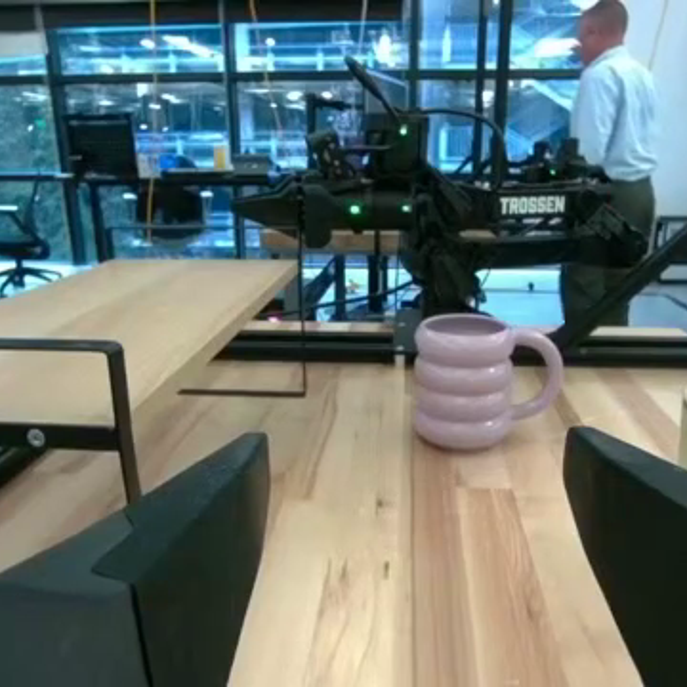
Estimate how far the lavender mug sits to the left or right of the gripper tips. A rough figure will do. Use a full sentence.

The side-to-side move that centers the gripper on the lavender mug is 9 centimeters to the right.

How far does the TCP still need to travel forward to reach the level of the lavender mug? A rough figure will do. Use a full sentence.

The approach-axis offset between the TCP and the lavender mug is 39 centimeters.

